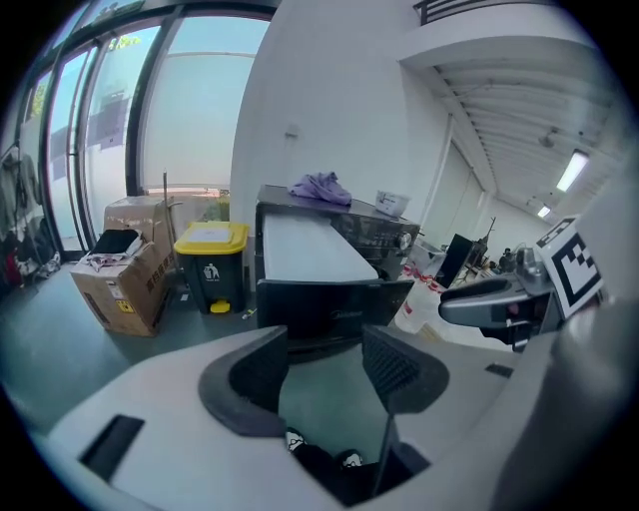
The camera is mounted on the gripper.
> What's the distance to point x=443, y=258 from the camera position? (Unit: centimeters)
168.5
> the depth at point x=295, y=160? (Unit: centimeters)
96.9
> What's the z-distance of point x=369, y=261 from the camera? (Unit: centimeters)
48.8
